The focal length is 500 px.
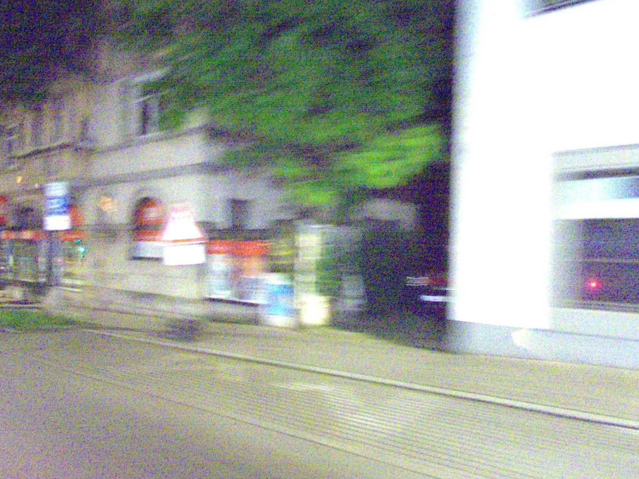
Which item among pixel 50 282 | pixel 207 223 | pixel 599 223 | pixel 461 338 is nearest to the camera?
pixel 599 223

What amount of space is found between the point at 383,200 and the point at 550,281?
333 inches

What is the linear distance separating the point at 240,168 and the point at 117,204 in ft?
12.4

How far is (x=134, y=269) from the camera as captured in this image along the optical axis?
505 inches

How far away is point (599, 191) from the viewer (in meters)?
7.16

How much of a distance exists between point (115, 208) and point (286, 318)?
21.3ft

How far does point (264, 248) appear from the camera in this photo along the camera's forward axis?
10.4m

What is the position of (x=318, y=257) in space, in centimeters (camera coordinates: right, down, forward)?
(-4, 34, 981)

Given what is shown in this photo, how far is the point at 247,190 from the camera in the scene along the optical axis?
12.6 metres

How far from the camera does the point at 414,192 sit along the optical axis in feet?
55.6

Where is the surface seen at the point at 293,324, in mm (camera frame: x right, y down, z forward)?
(-539, 1645, 9952)

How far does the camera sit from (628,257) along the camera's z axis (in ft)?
22.7

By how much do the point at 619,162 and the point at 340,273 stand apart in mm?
5328

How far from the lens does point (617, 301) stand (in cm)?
691

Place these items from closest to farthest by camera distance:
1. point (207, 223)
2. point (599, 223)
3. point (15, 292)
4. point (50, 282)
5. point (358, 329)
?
point (599, 223) → point (358, 329) → point (207, 223) → point (50, 282) → point (15, 292)

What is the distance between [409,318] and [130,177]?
786 centimetres

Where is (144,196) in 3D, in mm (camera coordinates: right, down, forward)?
(-4560, -1088, 12697)

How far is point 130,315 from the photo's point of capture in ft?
41.5

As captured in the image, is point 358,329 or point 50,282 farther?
point 50,282

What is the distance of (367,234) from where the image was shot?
11960 millimetres

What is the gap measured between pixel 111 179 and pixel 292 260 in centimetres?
653

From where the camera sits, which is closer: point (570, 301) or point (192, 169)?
point (570, 301)
